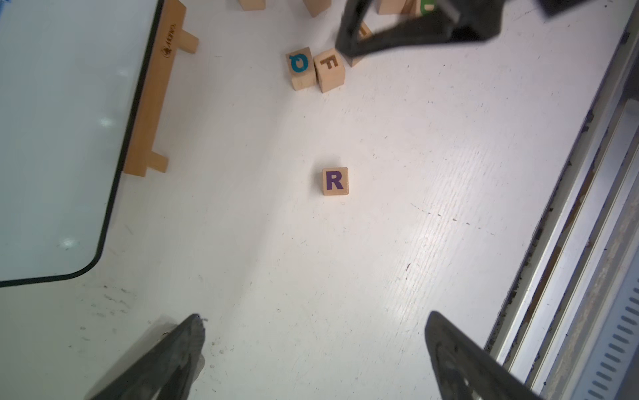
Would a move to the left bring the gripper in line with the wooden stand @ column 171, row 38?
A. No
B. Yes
B
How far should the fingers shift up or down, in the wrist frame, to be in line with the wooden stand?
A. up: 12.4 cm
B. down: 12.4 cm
A
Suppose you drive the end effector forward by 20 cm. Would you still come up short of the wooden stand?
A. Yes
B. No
A
